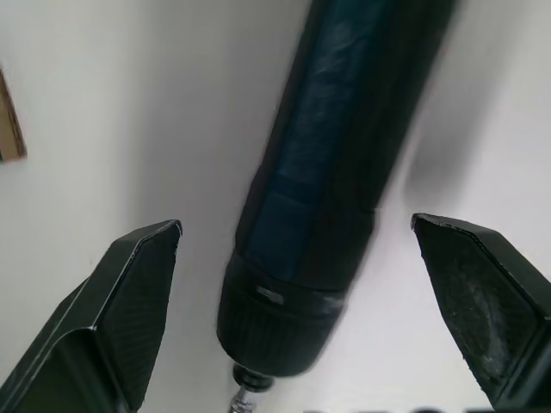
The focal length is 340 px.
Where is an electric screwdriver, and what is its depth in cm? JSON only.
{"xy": [366, 52], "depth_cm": 7.9}
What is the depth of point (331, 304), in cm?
9.2
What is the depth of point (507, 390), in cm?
6.4
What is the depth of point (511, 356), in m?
0.063
